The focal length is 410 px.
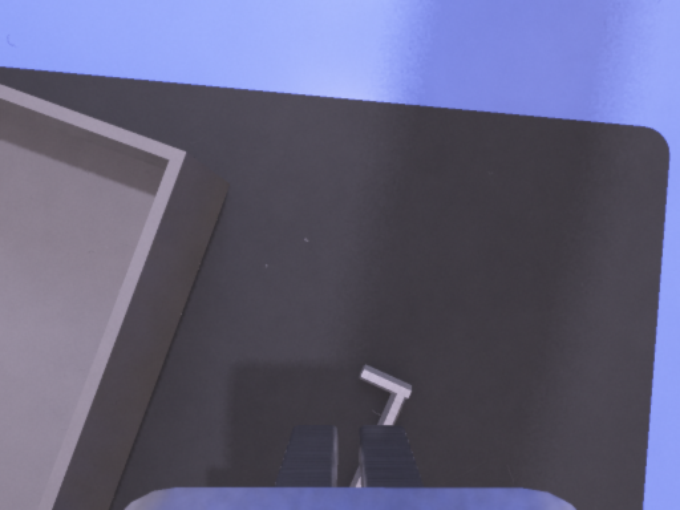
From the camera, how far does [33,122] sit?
0.161 m

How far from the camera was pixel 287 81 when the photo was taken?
0.542 feet

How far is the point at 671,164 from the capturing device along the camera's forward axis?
16.4 cm

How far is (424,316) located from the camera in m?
0.162

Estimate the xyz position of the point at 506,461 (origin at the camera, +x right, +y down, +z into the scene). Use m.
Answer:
(0.065, 0.080, 0.161)

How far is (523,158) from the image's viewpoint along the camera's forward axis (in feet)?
0.536

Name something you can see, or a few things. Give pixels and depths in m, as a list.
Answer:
- hex key (392, 404): 0.156 m

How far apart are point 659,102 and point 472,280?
10.3 centimetres

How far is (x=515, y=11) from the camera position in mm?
166

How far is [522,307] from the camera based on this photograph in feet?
0.531

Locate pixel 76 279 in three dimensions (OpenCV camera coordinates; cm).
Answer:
(-10.2, 0.9, 15.9)

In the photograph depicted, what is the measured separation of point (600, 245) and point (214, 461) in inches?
6.82

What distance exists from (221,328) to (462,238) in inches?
3.98

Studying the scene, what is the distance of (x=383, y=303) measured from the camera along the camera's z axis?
162 mm

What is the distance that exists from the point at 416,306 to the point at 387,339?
0.057 ft
